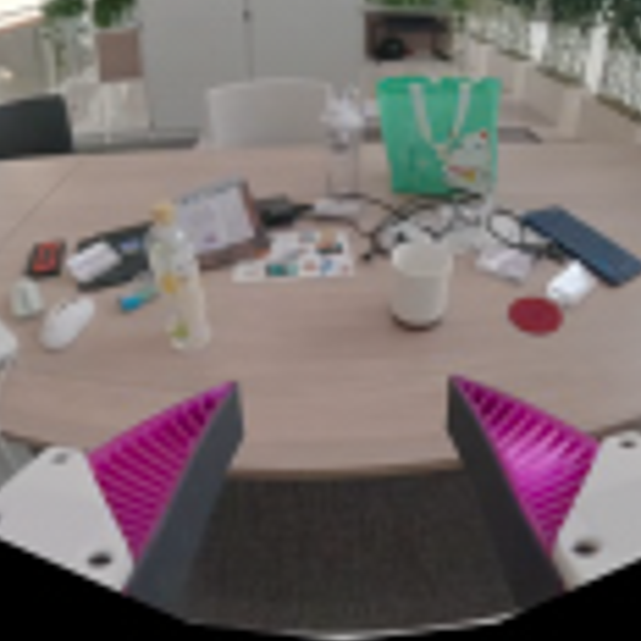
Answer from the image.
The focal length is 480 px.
Please report the distance between the lens and the large oval wooden table at x=279, y=372. Report lengths in mm. Write numbers in words.
Answer: Six hundred sixty-three millimetres.
What depth would a depth sensor at the camera report for the small white cup at x=422, y=284 (mm)? Write numbers in words.
Answer: Six hundred fifty-nine millimetres.
Which one is more in the foreground, the spot at pixel x=179, y=312 or the spot at pixel x=533, y=185?
Answer: The spot at pixel x=179, y=312.
Determine whether the spot at pixel x=350, y=301 is positioned farther from the camera than the spot at pixel x=417, y=13. Write 1 for yes and 0 for no.
Answer: 0
What's the range from the camera to the spot at pixel x=19, y=107 (mm)? Write numbers in words.
Answer: One thousand five hundred forty-two millimetres.
500 millimetres — is the spot at pixel x=367, y=223 closer than that to the camera? Write 1 for yes and 0 for no.
Answer: 0
Estimate depth: the spot at pixel x=146, y=2. Report lengths in mm. Write numbers in words.
Answer: Two thousand six hundred four millimetres.
